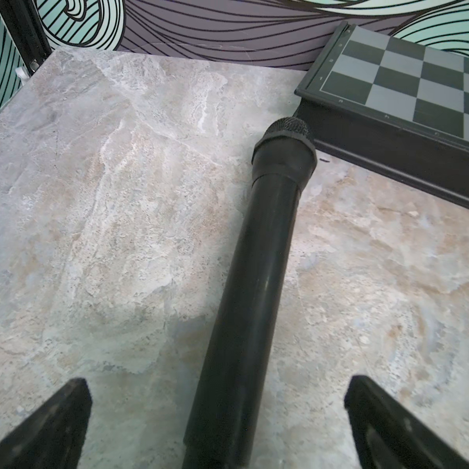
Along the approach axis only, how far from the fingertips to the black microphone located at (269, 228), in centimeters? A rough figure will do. About 9 centimeters along the axis.
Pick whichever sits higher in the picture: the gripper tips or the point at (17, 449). In the picture, the gripper tips appear higher than the point at (17, 449).
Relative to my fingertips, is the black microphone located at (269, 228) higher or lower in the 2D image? In the 2D image, the black microphone located at (269, 228) appears higher than the fingertips.
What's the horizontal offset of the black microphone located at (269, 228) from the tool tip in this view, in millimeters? Close to 33 millimeters right.
